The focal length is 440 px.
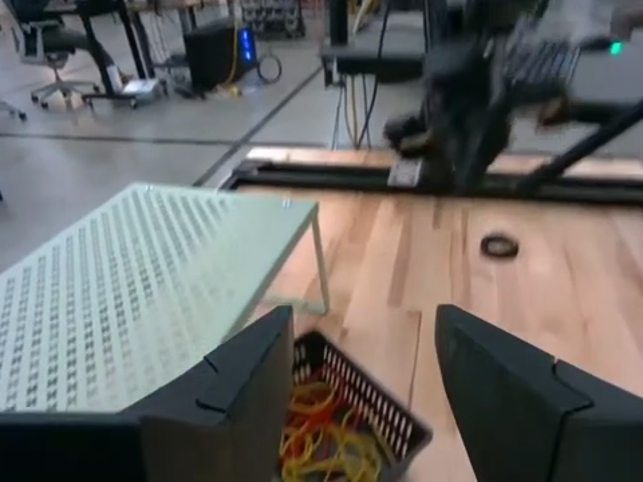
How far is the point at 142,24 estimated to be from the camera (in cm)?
456.6

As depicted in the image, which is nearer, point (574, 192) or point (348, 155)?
point (574, 192)

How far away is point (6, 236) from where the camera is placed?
8.187 feet

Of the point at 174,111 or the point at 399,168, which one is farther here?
the point at 174,111

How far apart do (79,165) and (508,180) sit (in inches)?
132.42

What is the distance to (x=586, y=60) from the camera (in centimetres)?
114.0

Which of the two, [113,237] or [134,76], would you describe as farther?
[134,76]

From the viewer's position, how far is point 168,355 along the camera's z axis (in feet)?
0.93

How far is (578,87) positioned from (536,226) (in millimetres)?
524

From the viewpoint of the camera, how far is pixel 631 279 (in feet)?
1.74

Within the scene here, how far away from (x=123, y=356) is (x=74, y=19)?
5460mm

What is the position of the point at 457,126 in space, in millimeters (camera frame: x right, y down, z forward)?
(139, -117, 441)

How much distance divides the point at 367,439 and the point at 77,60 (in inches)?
244.24

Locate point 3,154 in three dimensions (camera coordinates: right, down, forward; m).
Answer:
(-2.609, -0.708, 3.564)

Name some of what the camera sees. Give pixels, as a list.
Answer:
- ring roll [500, 245]

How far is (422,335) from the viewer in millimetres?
482

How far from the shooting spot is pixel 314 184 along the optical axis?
79.3 cm

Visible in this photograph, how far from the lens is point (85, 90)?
4.68 metres
